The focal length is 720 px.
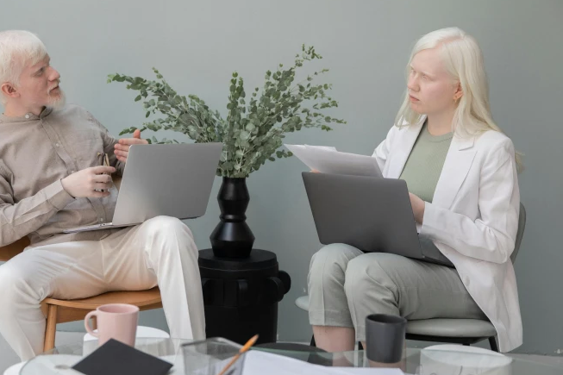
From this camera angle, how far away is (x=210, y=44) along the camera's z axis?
3.08m

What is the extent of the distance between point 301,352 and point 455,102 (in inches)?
45.7

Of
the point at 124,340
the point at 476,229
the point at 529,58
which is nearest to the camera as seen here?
the point at 124,340

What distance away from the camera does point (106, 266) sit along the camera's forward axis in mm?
2350

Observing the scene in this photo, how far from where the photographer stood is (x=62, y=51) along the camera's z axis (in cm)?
311

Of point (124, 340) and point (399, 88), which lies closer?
point (124, 340)

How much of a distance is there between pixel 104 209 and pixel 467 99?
1.28 m

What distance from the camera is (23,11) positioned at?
3.09 meters

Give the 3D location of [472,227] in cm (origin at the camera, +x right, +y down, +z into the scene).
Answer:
(57, 12, 218)

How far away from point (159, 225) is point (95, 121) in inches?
24.3

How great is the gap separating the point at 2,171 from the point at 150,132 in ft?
2.88

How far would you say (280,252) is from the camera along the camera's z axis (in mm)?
3154

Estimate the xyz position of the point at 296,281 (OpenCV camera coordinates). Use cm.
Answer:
(6, 41, 316)

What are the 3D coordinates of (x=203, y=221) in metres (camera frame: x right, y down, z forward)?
(-0.35, 0.15, 3.18)

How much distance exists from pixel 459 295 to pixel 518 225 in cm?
32

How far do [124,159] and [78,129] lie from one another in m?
0.22

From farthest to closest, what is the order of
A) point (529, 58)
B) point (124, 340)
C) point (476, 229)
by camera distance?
1. point (529, 58)
2. point (476, 229)
3. point (124, 340)

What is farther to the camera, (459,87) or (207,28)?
(207,28)

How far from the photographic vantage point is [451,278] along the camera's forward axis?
220 cm

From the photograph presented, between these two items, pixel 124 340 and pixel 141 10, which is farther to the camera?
pixel 141 10

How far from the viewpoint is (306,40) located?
3041 millimetres

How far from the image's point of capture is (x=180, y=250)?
7.33 ft

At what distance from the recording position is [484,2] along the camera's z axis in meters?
2.95
